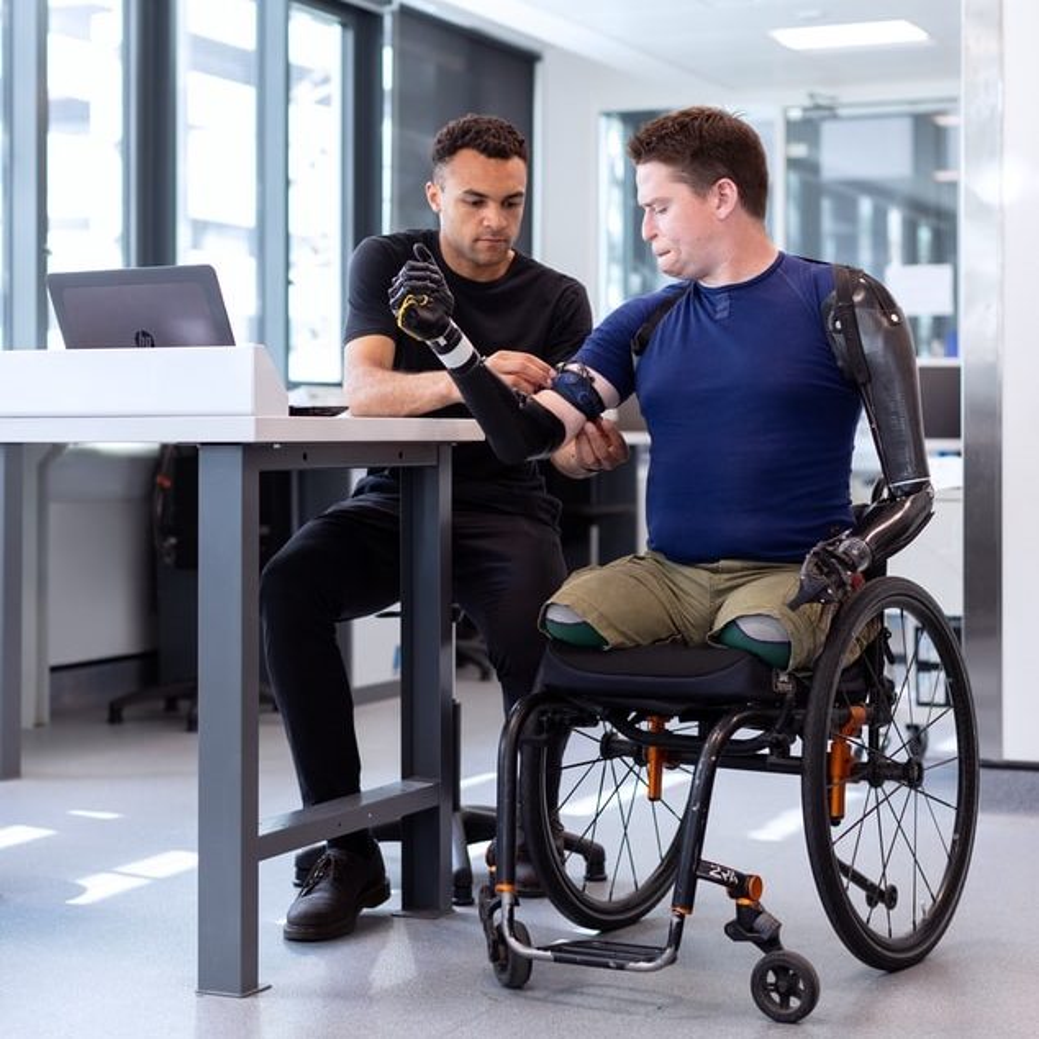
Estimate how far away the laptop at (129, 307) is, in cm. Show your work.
Opposite edges: (53, 310), (225, 304)
Physical span ≈ 24.3 cm
Span in pixels = √((225 - 53)² + (310 - 304)²) = 172 px
Focal length ≈ 1790 px
Distance from the camera = focal length · physical span / span in pixels = 1790 · 24.3 / 172 = 252.9 cm
